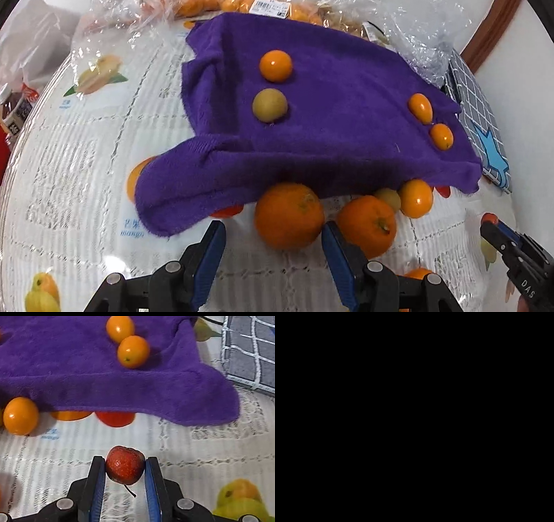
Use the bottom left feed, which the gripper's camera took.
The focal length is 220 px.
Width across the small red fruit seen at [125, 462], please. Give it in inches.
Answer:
0.8
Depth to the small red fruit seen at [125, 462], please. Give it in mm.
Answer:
107
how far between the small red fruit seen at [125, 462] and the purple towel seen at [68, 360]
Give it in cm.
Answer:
16.2
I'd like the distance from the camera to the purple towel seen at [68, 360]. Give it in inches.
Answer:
9.1
